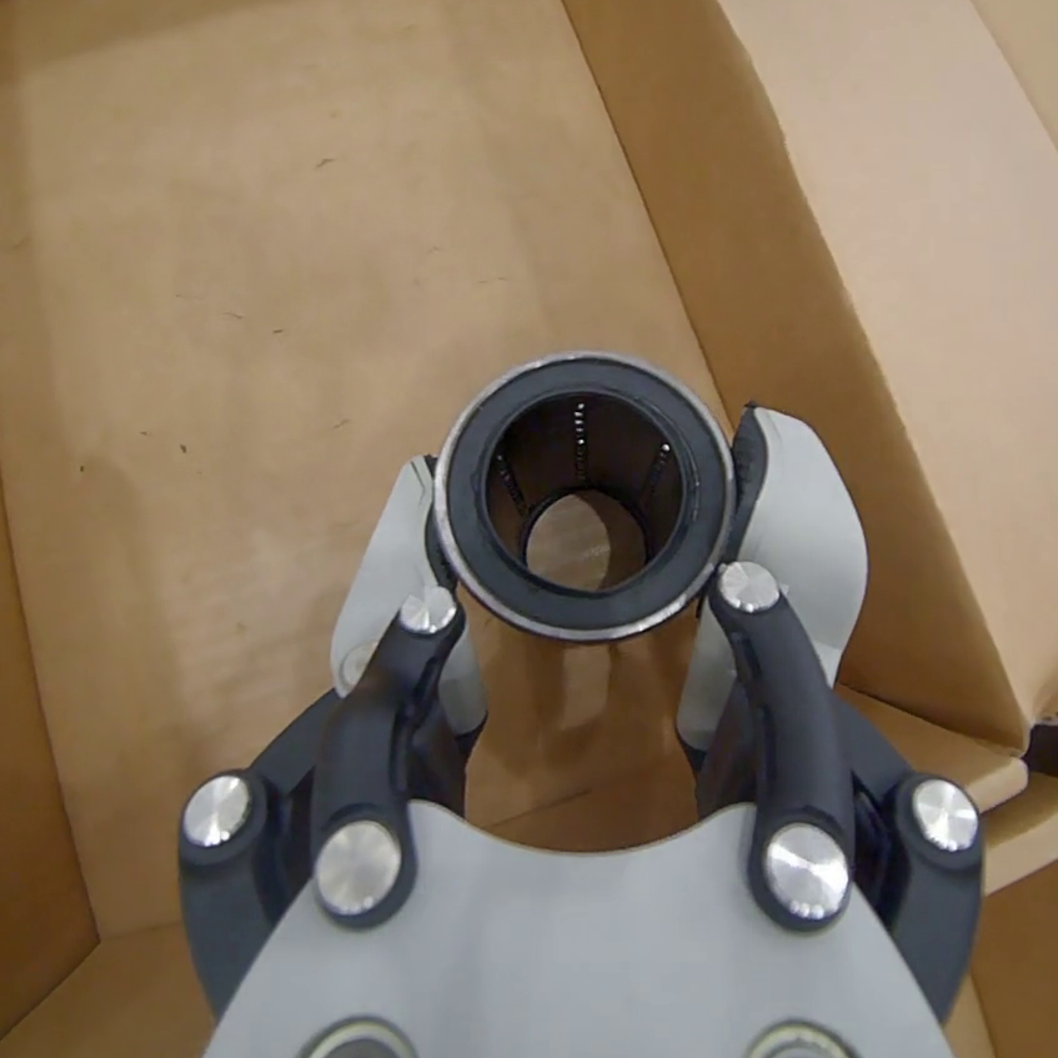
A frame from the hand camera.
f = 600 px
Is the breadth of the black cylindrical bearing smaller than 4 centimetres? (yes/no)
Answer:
no
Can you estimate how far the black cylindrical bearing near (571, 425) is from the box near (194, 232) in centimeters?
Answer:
14.2
